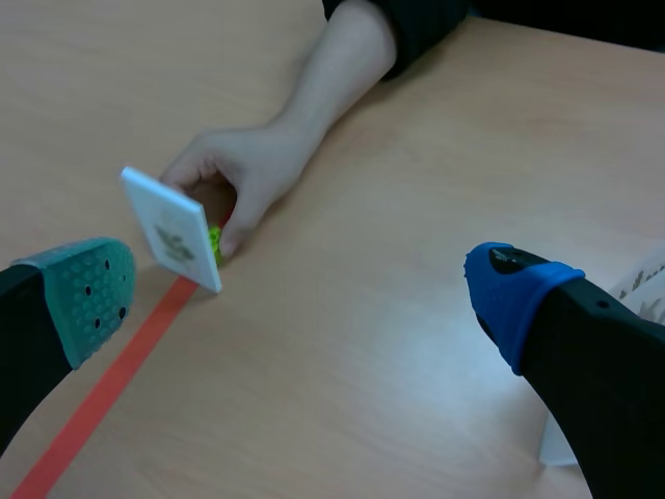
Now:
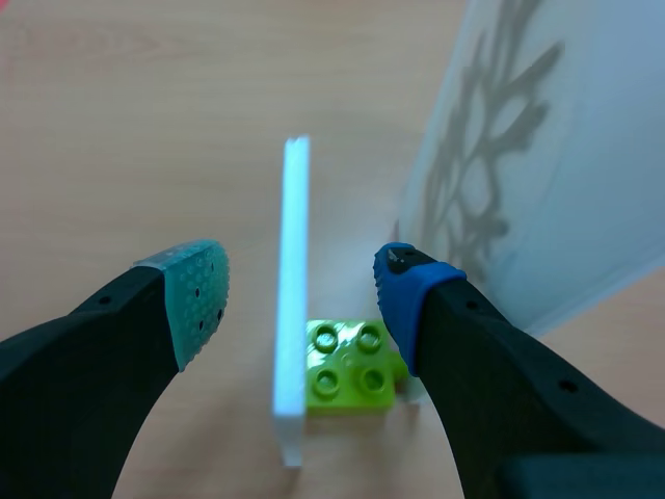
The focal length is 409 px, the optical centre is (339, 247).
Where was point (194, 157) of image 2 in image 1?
[438, 251]
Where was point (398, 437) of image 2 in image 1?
[529, 481]
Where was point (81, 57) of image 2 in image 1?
[377, 156]
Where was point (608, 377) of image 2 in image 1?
out of view
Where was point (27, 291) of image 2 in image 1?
[333, 308]
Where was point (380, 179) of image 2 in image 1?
hidden
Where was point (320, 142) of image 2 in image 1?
hidden
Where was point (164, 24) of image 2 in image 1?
[432, 141]
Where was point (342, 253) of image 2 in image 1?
hidden
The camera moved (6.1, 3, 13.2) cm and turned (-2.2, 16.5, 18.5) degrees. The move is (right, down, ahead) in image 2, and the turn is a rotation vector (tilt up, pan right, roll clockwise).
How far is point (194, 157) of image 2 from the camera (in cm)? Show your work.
Same point in image 1: (438, 251)
Lens distortion: small
With the camera's turn undone = (438, 251) rotated by (2.2, -16.5, -18.5) degrees = (314, 223)
Disparity in x = 314 - 194 = 120 px
Pixels from centre = 314 - 339 = -25 px
Depth = (focal length · move right - pixels from centre · move ahead) / disparity = (409 · 6.1 - (-25) · 13.2) / 120 = (2494.9 - (-330)) / 120 = 2824.9 / 120 = 23.5 cm
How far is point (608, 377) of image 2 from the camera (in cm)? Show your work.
Same point in image 1: out of view, so can't triangulate
Estimated depth ≈ 18.3 cm
